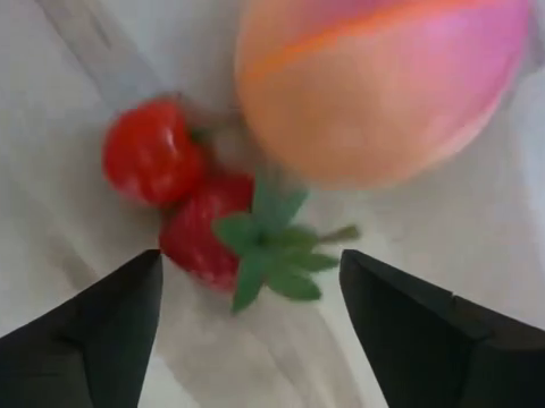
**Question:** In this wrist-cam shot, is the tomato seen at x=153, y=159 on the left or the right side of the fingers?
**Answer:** left

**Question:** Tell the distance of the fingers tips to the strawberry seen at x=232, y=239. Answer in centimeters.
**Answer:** 1.7 cm

